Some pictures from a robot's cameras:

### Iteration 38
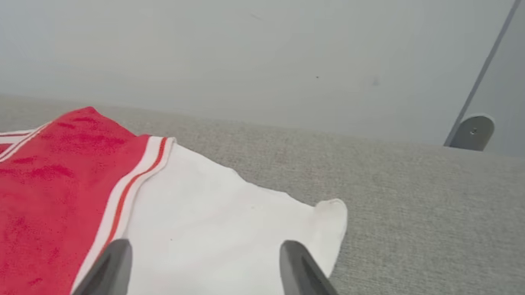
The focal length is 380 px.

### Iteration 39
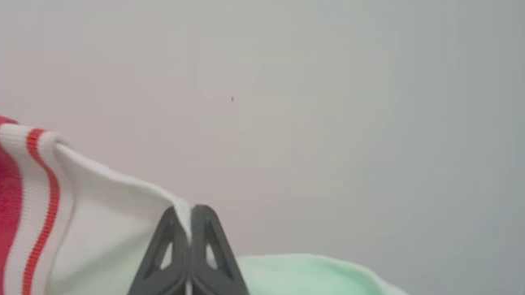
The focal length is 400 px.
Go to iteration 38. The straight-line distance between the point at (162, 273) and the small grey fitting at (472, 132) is 18.3 inches.
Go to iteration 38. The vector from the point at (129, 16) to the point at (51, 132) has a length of 10.4 inches.
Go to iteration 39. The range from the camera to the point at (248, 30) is 11.7 inches.
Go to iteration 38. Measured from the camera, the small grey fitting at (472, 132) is 20.1 inches away.
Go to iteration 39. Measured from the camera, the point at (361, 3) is 12.0 inches away.
